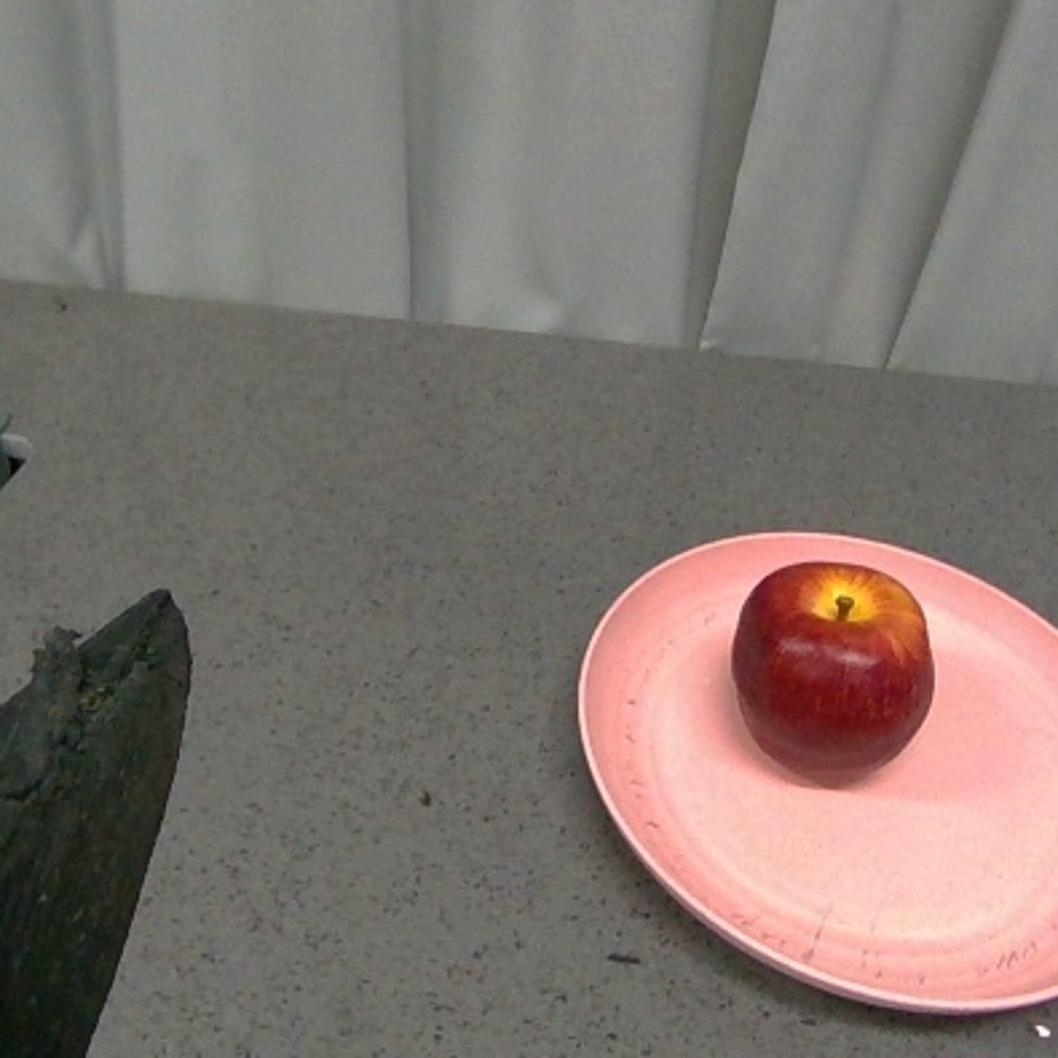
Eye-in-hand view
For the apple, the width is 7.4 centimetres.
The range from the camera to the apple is 39.6 centimetres.
